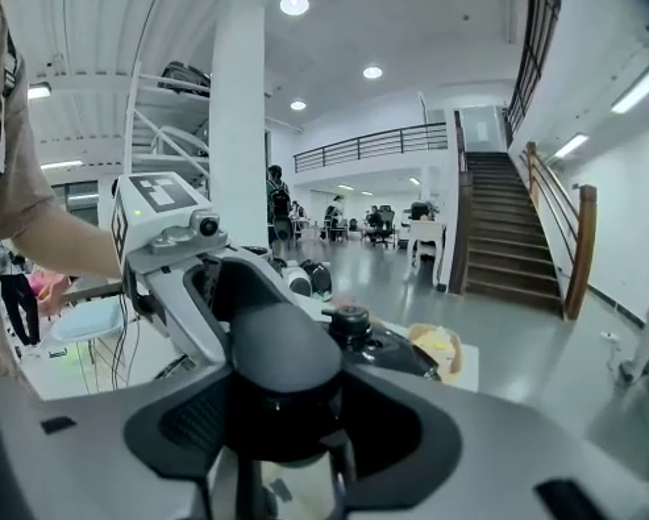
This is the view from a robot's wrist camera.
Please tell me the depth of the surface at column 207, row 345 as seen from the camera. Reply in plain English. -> Approximately 0.10 metres.
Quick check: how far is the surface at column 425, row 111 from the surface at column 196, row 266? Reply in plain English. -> Just about 7.76 metres.
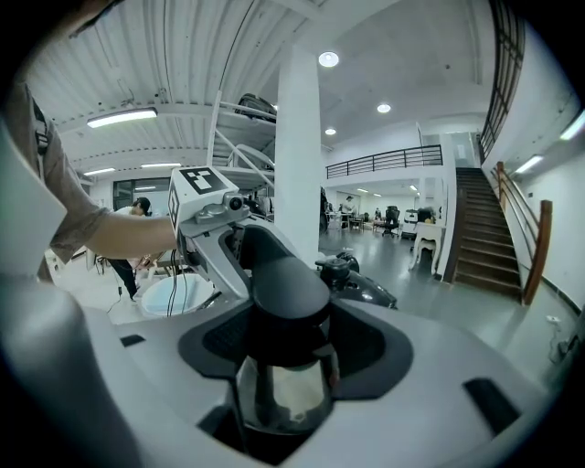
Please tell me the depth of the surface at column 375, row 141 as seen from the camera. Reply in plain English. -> Approximately 5.15 metres.
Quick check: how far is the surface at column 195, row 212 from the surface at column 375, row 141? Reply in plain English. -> Just about 7.57 metres.
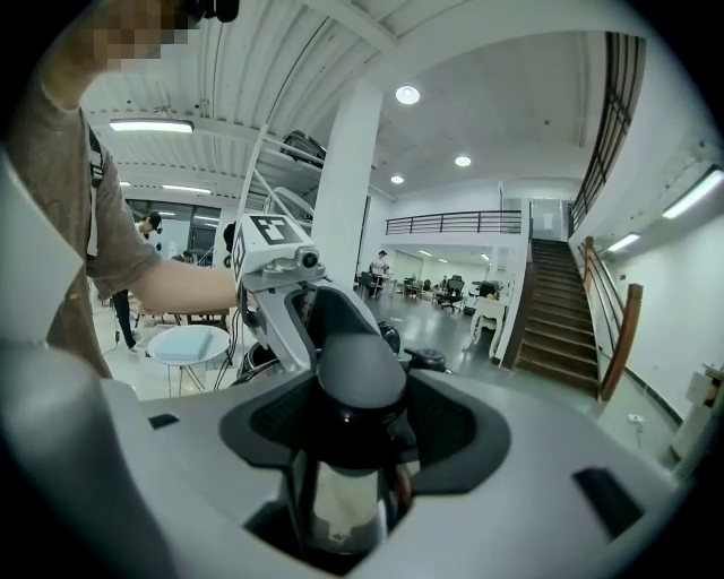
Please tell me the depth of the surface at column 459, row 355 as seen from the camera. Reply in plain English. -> Approximately 2.00 metres.
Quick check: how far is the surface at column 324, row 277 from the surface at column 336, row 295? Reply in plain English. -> Just about 0.04 metres.
